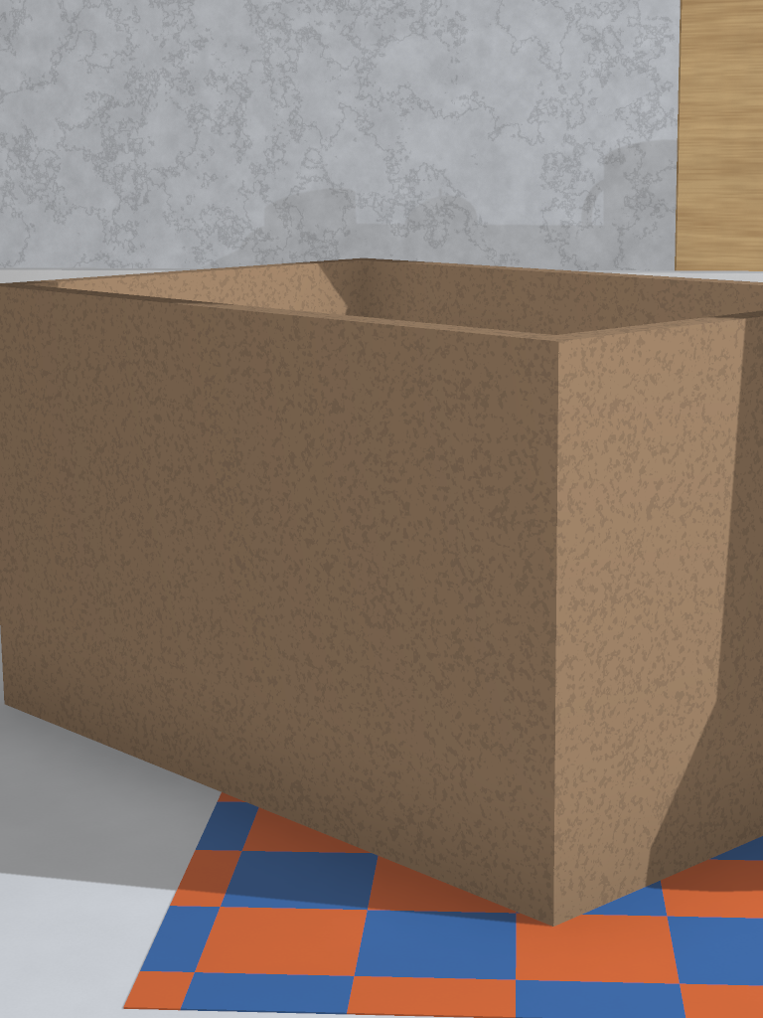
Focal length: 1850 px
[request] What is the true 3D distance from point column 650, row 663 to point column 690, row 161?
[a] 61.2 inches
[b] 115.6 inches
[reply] a
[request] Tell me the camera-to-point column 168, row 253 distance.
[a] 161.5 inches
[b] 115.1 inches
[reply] a
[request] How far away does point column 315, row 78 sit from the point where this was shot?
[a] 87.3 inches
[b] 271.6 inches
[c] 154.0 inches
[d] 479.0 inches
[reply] c
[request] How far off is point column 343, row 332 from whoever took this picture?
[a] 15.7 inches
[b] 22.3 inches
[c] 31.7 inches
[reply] b
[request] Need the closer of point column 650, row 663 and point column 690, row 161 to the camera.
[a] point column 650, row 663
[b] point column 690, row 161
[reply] a
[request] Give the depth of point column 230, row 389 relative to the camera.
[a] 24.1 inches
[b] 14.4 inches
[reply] a
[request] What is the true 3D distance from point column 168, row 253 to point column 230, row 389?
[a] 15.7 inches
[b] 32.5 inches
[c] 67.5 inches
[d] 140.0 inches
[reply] d
